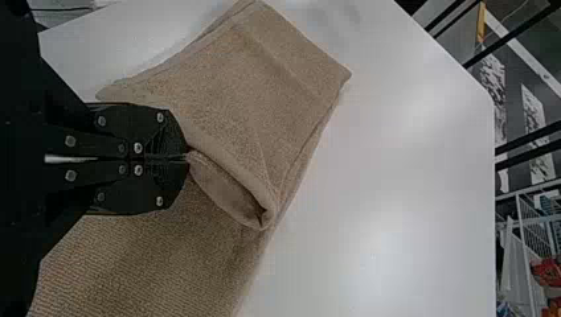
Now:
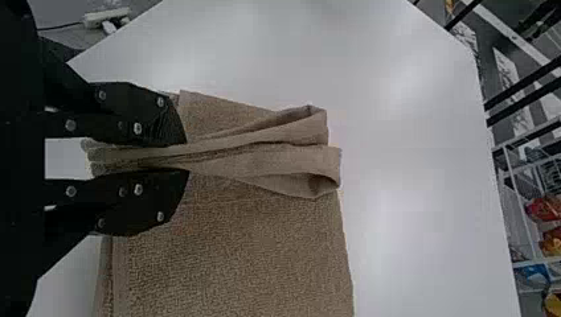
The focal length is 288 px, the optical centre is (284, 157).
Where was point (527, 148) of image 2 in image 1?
[543, 197]
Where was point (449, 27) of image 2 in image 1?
[476, 59]
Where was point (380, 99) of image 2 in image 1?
[367, 148]
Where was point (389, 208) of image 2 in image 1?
[346, 297]
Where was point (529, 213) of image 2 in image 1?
[535, 274]
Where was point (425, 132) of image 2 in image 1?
[416, 194]
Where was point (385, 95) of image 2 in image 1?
[375, 144]
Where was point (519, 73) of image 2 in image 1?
[546, 115]
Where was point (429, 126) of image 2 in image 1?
[423, 186]
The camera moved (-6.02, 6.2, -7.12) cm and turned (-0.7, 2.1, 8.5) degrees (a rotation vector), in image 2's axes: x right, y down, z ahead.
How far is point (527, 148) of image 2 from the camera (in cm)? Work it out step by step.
In image 1: (543, 197)
Lens distortion: small
Corrected for the turn = (543, 197) rotated by (0.7, -2.1, -8.5) degrees = (527, 156)
Disparity in y = 156 - 148 = 8 px, too small to triangulate
Depth by eye ~ 235.0 cm
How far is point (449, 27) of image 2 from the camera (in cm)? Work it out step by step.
In image 1: (476, 59)
Lens distortion: small
Corrected for the turn = (476, 59) rotated by (0.7, -2.1, -8.5) degrees = (446, 31)
Disparity in y = 31 - 27 = 4 px, too small to triangulate
Depth by eye ~ 169.4 cm
